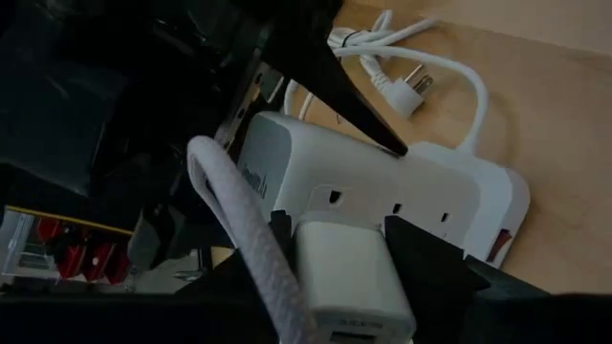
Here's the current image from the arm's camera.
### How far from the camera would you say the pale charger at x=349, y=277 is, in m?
~0.071 metres

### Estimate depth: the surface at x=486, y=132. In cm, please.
~21.3 centimetres

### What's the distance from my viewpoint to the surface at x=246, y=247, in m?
~0.064 metres

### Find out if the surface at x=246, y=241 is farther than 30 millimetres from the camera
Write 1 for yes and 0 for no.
1

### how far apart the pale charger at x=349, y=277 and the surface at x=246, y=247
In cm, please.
~2.5 centimetres

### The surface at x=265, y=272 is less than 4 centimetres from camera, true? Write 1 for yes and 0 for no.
0

